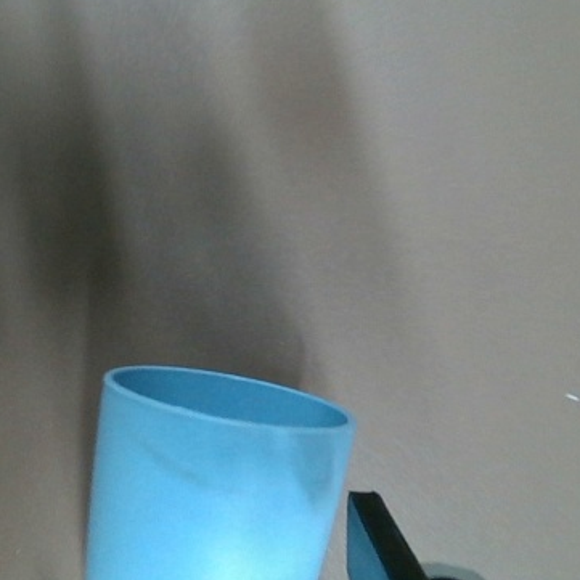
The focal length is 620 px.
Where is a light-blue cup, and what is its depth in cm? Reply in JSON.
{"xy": [219, 477], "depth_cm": 15.3}
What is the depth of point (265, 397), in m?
0.211
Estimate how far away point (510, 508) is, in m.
0.225
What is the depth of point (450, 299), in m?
0.236
